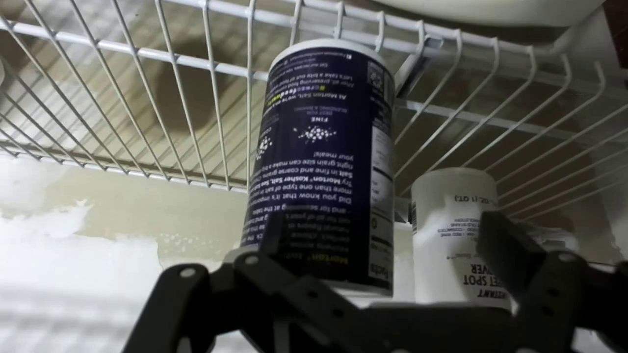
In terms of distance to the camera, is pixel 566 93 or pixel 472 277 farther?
pixel 472 277

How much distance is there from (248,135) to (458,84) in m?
0.177

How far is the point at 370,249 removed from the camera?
0.496 feet

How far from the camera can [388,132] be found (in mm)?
183

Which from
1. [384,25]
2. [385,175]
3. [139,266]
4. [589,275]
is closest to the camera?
[589,275]

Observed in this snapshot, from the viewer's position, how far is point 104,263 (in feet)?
1.410

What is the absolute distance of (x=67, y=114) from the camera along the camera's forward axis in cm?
32.9

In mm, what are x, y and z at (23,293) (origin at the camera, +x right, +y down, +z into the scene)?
(-331, 130, 408)

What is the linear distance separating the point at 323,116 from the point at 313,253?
63 mm

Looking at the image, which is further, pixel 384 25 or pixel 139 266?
pixel 139 266

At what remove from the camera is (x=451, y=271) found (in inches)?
11.80

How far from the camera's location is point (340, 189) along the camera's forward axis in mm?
155

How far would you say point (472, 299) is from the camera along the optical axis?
282mm

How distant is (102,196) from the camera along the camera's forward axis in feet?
1.478

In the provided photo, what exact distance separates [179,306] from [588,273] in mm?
119

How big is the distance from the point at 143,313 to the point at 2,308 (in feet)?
1.477

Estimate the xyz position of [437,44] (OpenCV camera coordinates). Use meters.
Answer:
(0.073, -0.081, 0.216)

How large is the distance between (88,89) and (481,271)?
344 mm

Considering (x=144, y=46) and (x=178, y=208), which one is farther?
(x=178, y=208)

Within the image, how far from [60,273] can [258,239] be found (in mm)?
393

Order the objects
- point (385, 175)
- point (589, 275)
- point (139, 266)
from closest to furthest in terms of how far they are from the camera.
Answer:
point (589, 275) → point (385, 175) → point (139, 266)

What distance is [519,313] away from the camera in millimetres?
79

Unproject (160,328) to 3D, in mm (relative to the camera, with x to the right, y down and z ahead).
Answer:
(-36, 35, 84)
